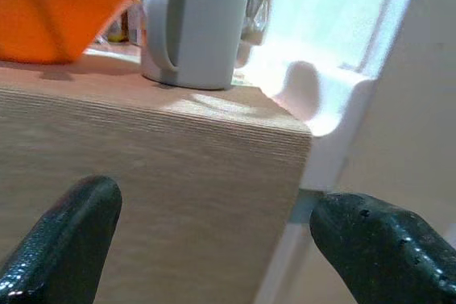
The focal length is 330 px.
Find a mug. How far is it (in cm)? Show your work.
Location: (193, 27)
Opposite edges: (145, 36), (240, 41)
Size in the image = sqrt((240 - 145)^2 + (41 - 36)^2) = 95 px
True size: about 6.7 cm
Depth = focal length * true size / size in the image = 330 * 6.7 / 95 = 23.3 cm
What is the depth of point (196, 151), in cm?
17.6
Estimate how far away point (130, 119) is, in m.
0.168
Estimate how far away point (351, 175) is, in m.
0.185
